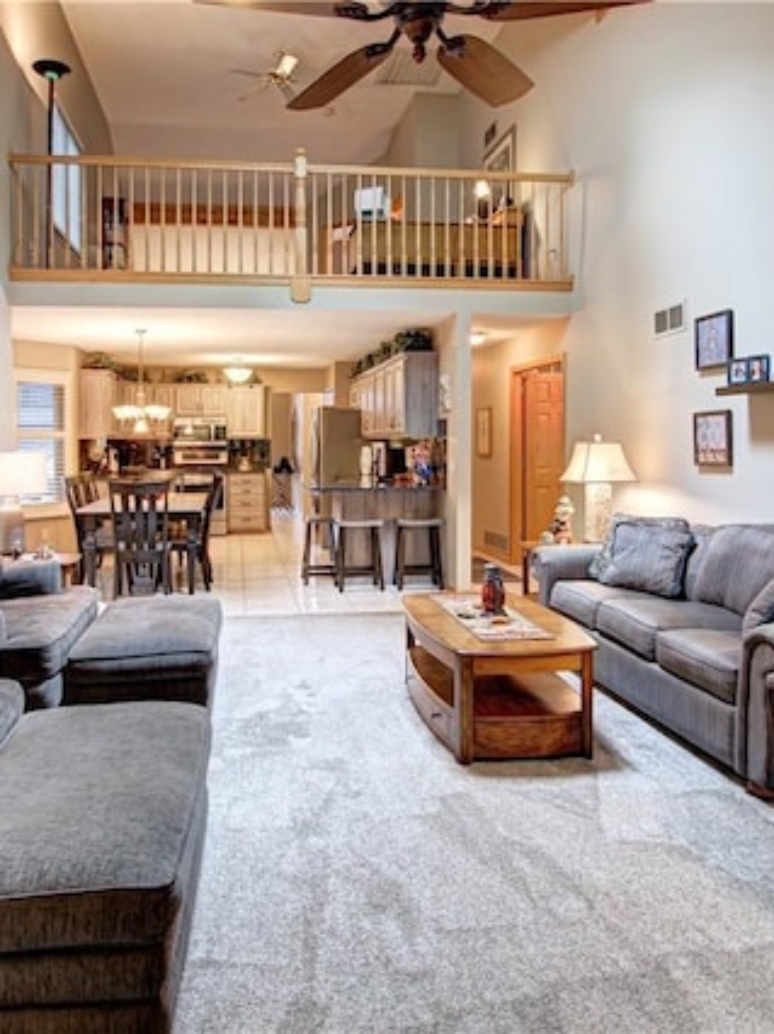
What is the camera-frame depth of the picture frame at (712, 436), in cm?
518.8
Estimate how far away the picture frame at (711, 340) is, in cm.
509.8
